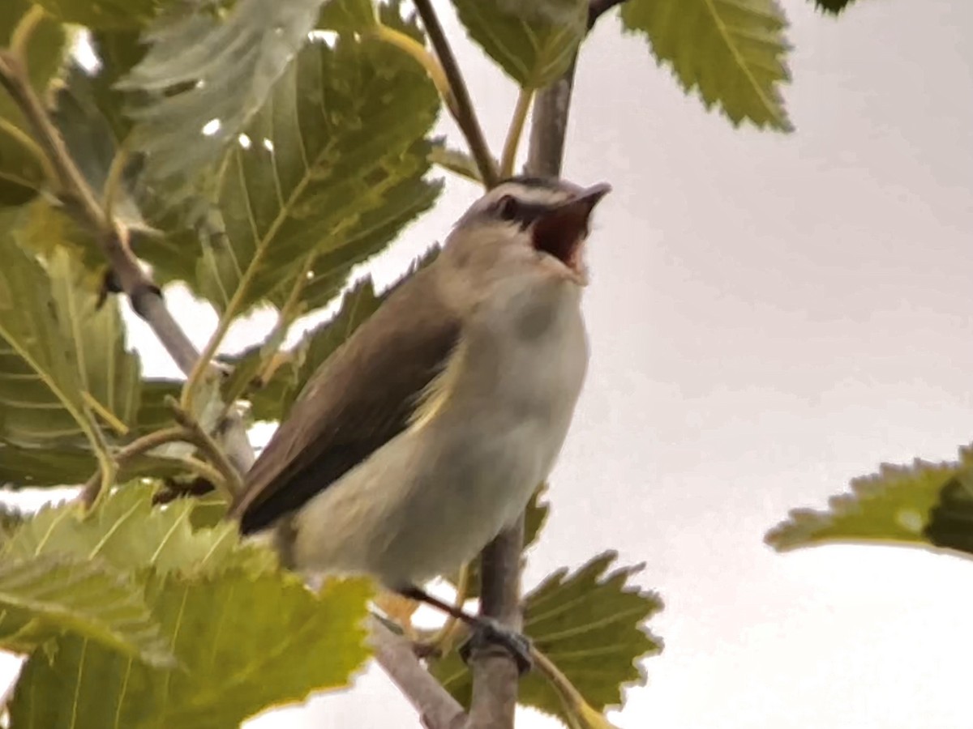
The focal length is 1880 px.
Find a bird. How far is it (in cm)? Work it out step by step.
Position in the image: (439, 404)
Edges: (318, 575), (602, 183)
Size in the image = √((602 − 318)² + (575 − 183)²) = 484 px
Real size ≈ 9.8 cm
Depth = focal length × real size / size in the image = 1880 × 9.8 / 484 = 38.1 cm
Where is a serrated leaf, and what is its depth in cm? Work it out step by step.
Position in the image: (322, 175)
Edges: (233, 313), (402, 54)
Size in the image = √((402 − 233)² + (313 − 54)²) = 309 px
Real size ≈ 5.5 cm
Depth = focal length × real size / size in the image = 1880 × 5.5 / 309 = 33.5 cm
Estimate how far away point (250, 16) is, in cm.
23.2
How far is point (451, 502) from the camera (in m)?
0.367
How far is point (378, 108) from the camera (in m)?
0.328
